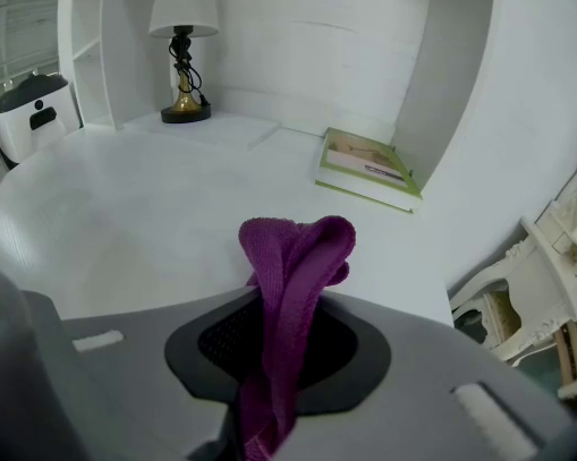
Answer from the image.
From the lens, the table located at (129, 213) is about 15.2 cm away.
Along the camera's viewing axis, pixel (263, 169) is 24.6 cm out.
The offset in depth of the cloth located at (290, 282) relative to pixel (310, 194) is -12.8 cm.
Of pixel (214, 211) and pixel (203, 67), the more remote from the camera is pixel (203, 67).
